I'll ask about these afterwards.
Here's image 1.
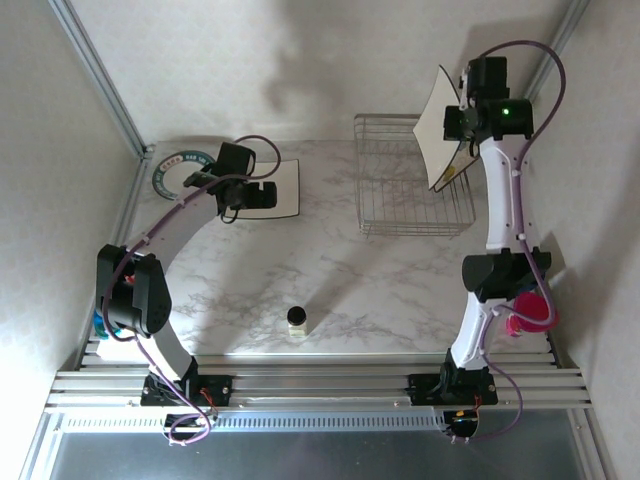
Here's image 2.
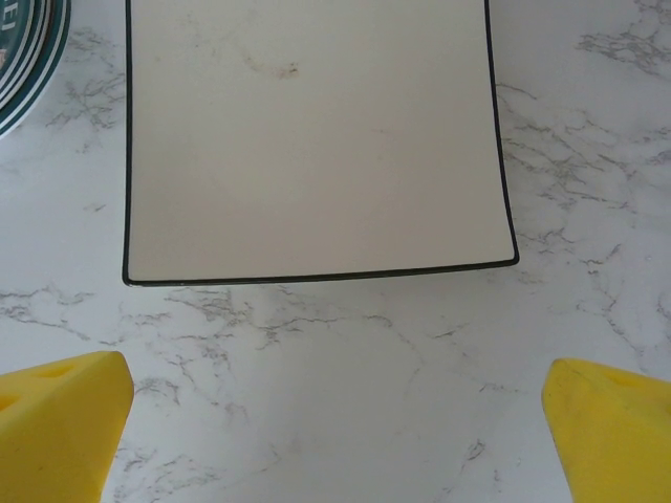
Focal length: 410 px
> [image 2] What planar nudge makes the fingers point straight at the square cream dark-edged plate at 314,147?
1.6 centimeters to the left, 0.3 centimeters up
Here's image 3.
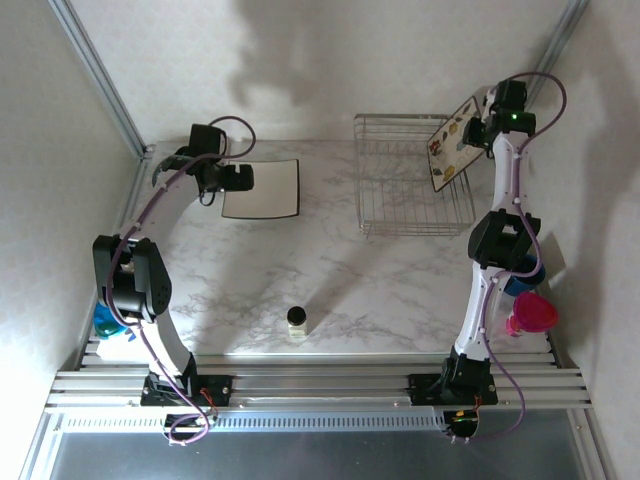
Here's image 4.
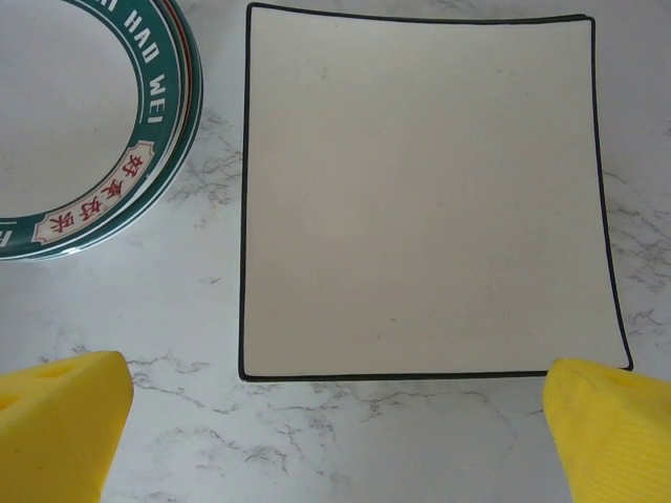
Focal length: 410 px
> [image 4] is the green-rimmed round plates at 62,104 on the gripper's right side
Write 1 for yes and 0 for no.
0
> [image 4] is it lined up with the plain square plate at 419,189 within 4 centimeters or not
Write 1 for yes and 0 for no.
0
